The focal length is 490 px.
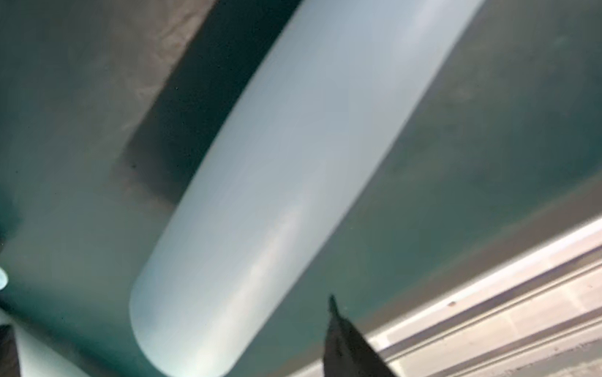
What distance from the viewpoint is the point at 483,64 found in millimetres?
101

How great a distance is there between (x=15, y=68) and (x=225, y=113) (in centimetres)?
4.3

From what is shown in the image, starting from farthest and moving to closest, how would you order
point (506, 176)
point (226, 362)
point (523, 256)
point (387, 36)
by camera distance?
point (523, 256) → point (506, 176) → point (226, 362) → point (387, 36)

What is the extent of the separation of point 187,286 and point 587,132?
86 mm

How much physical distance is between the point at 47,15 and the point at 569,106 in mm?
101

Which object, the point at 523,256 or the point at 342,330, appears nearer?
the point at 342,330

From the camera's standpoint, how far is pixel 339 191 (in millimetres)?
83

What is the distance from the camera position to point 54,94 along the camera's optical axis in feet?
0.29

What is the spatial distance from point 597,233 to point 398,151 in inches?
2.16

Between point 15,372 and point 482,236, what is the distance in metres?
0.12

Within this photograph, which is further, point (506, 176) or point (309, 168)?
point (506, 176)

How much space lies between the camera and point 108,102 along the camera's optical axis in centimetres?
9.3

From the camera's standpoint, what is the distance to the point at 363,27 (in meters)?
0.07

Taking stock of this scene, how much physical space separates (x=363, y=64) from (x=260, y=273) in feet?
0.13

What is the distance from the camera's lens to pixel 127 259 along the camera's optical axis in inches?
5.37

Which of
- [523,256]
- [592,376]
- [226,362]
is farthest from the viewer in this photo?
[592,376]

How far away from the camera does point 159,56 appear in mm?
86

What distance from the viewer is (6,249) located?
12.6cm

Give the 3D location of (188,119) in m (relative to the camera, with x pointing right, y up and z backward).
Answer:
(-0.023, 0.013, -0.099)

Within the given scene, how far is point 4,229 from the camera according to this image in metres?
0.12

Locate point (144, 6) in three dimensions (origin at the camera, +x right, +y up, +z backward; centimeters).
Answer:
(-2.6, 2.9, -7.8)

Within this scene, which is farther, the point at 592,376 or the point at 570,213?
the point at 592,376

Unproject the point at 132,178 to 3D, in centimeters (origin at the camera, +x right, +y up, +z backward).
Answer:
(-3.9, 0.2, -11.1)
